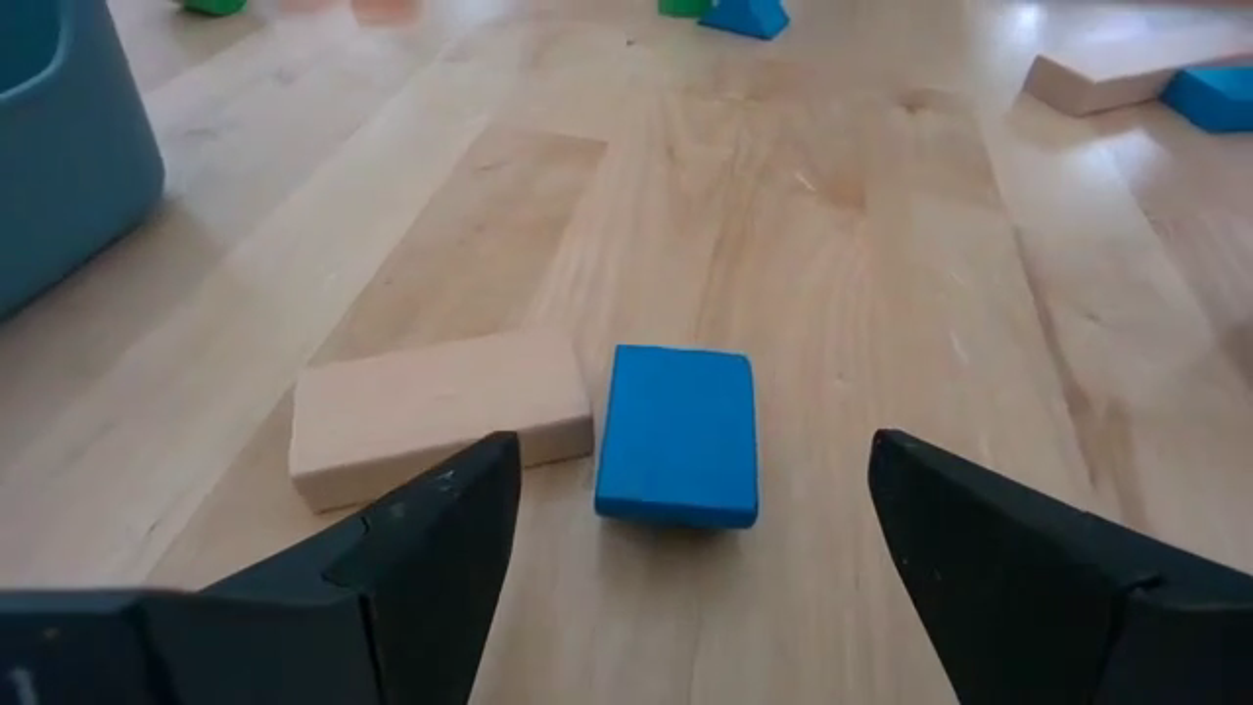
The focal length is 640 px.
**Question:** i wonder if the blue block @ column 676, row 476 is wider than 0.07 metres
True or false?
**Answer:** False

**Question:** closer one? the blue block @ column 676, row 476 / the grey bin
**Answer:** The blue block

